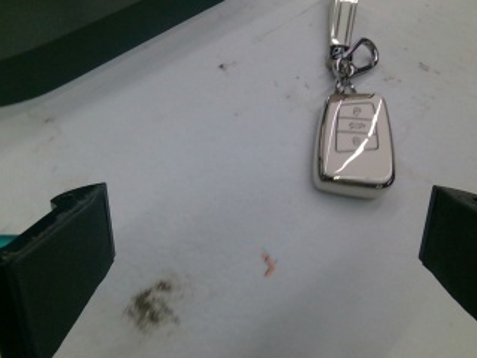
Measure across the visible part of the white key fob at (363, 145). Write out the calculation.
Physical span ≈ 4.0 cm
Edge pixels: (316, 143), (392, 147)
Span in the image = √((392 - 316)² + (147 - 143)²) = 76 px
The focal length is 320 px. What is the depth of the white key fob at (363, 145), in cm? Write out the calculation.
Depth = focal length × physical span / span in the image = 320 × 4.0 / 76 = 16.8 cm
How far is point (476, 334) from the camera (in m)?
0.144
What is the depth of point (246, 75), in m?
0.221
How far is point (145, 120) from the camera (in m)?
0.198
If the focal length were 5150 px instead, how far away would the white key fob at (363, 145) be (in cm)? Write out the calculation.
Depth = focal length × physical span / span in the image = 5150 × 4.0 / 76 = 271.1 cm
